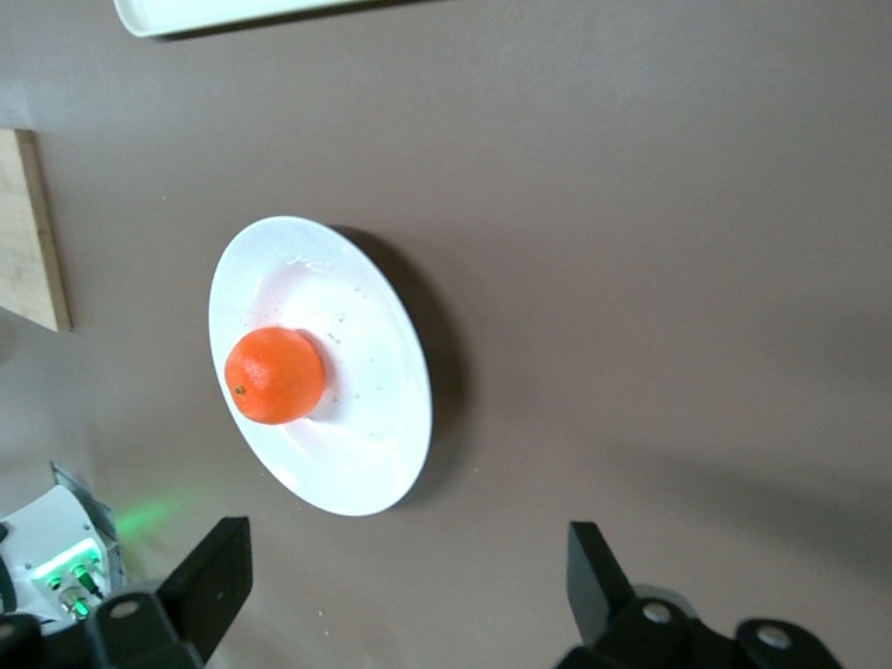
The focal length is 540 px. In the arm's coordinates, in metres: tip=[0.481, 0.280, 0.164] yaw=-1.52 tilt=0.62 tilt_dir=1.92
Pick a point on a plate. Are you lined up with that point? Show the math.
Plate: pixel (365, 420)
Going straight down, the gripper lands at: (599, 369)
Offset right in the picture ≈ -0.174 m
Offset up in the picture ≈ -0.072 m
Picture right, in the arm's axes = (cos(yaw), sin(yaw)) = (cos(-1.52), sin(-1.52)) = (0.051, -0.999)
Picture up, in the arm's axes = (-sin(yaw), cos(yaw)) = (0.999, 0.051)
Move = offset right · picture right + offset up · picture up = -0.174 · (0.051, -0.999) + (-0.072) · (0.999, 0.051) = (-0.081, 0.170) m
Goal = tip + move = (0.481, 0.280) + (-0.081, 0.170) = (0.400, 0.450) m
Length of the move = √((-0.081)² + 0.170²) = 0.188 m
Lined up (within 0.02 m)? 0.188 ≥ 0.02, so no
